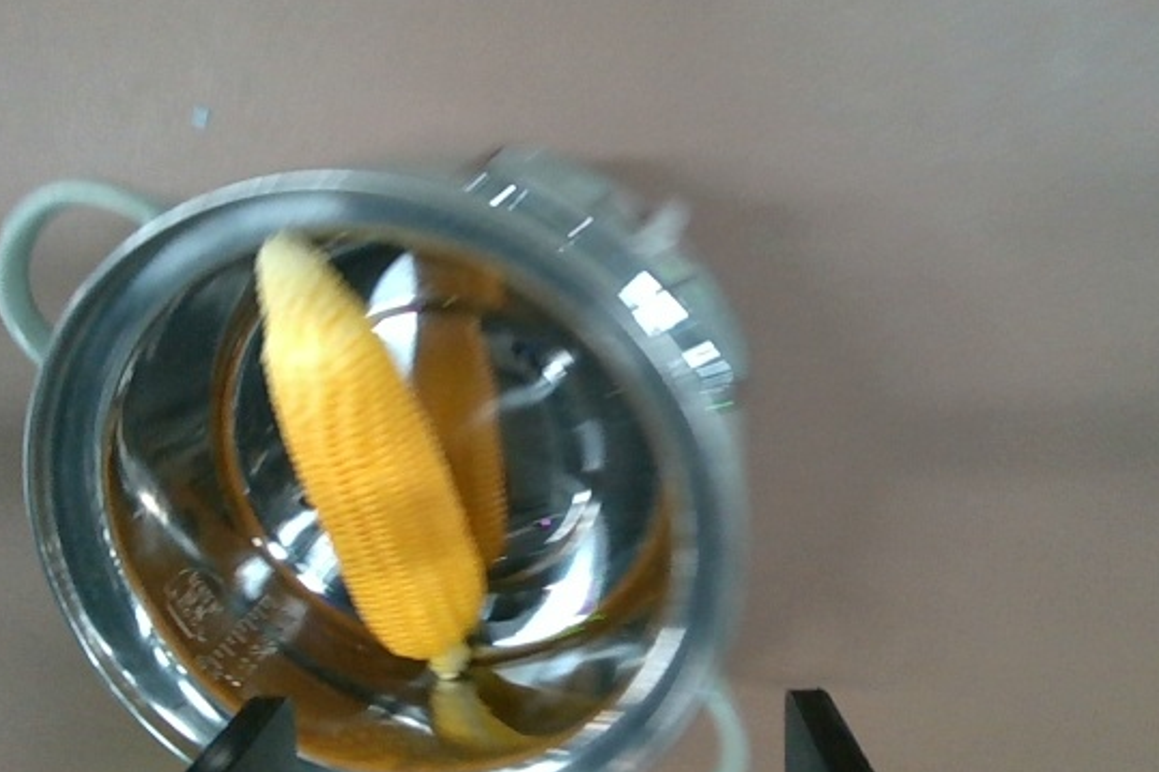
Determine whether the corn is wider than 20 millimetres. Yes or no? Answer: yes
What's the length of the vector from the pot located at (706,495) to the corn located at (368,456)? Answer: 97 millimetres
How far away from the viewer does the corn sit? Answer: 236 millimetres
